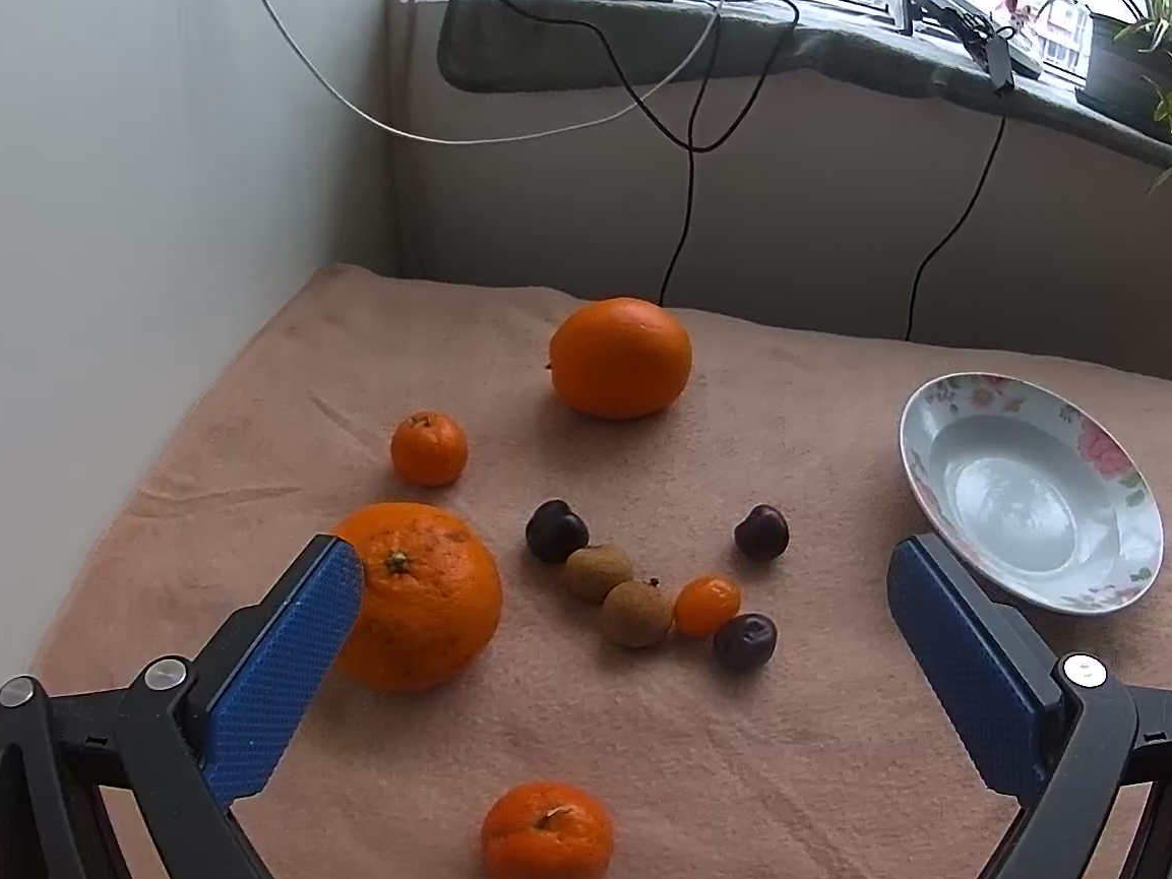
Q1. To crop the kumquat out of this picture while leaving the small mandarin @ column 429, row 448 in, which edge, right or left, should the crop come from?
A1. right

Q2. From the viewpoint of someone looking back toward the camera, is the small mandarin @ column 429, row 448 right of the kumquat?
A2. yes

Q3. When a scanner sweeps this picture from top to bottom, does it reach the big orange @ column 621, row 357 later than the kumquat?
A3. no

